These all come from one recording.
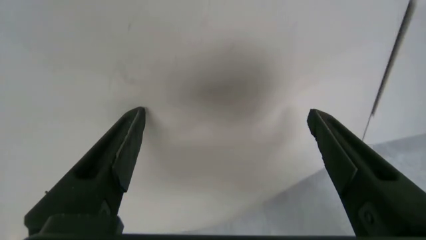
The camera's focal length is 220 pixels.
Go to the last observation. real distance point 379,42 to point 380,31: 15 mm
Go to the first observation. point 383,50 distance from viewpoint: 176 mm
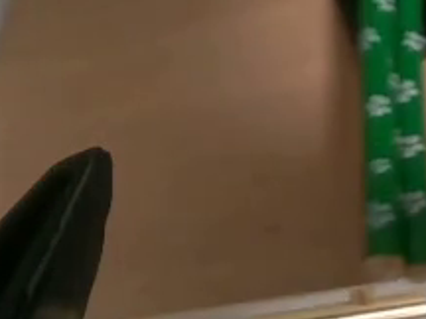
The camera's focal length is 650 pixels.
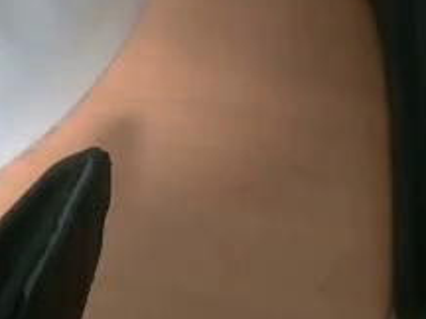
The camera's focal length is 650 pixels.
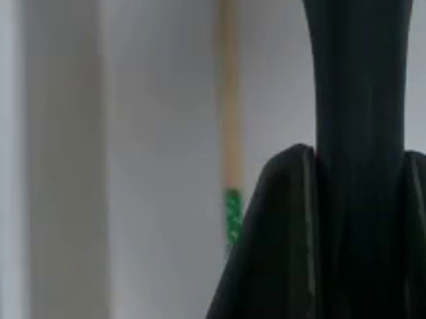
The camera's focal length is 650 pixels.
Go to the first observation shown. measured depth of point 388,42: 168 mm
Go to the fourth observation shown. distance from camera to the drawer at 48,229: 450 mm
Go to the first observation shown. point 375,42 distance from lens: 166 mm
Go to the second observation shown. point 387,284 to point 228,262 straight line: 42 mm
